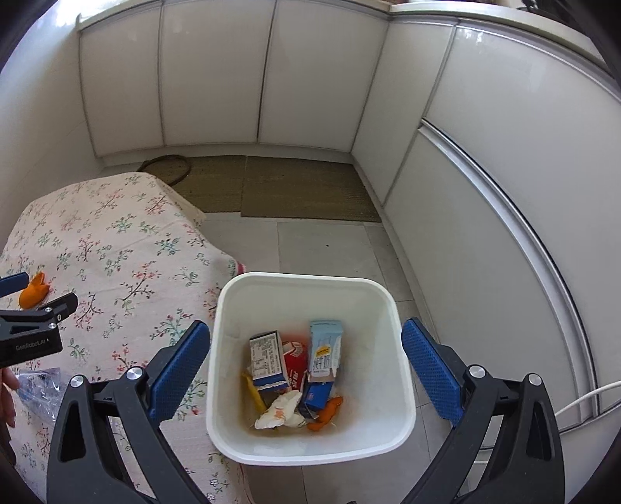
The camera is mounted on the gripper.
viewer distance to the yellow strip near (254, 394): 34.3 cm
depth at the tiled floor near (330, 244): 71.8 cm
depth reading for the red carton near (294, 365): 40.4 cm
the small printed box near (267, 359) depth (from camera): 37.7 cm
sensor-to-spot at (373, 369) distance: 31.4 cm
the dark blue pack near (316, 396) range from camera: 38.8 cm
